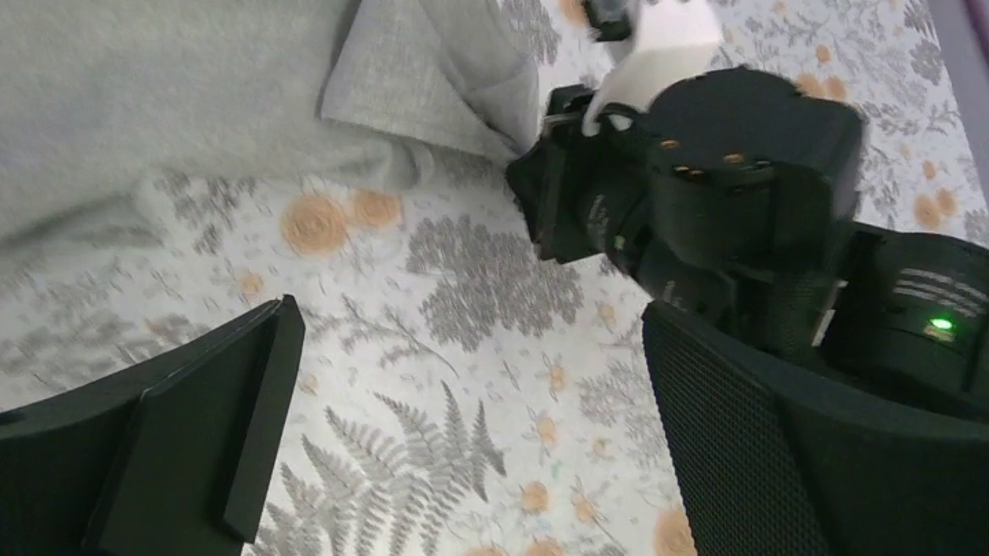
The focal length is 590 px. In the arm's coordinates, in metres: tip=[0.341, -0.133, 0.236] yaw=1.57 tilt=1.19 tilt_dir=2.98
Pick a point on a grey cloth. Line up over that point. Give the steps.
Grey cloth: pixel (98, 68)
Going straight down, the gripper lands at: (327, 362)
Offset right in the picture ≈ -0.139 m
Offset up in the picture ≈ 0.152 m
Picture right, in the arm's axes = (cos(yaw), sin(yaw)) = (cos(1.57), sin(1.57)) = (0.001, 1.000)
Picture up, in the arm's axes = (-sin(yaw), cos(yaw)) = (-1.000, 0.001)
Move = offset right × picture right + offset up × picture up = -0.139 × (0.001, 1.000) + 0.152 × (-1.000, 0.001) = (-0.152, -0.139) m
Goal = tip + move = (0.341, -0.133) + (-0.152, -0.139) = (0.189, -0.272) m
Length of the move = √((-0.152)² + (-0.139)²) = 0.206 m
Lined up before moving (within 0.02 m)? 0.206 ≥ 0.02, so no
